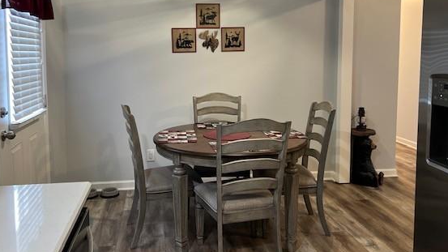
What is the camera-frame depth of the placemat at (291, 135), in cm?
292.4
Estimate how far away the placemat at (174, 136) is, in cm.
287.7
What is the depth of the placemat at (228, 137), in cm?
288.7
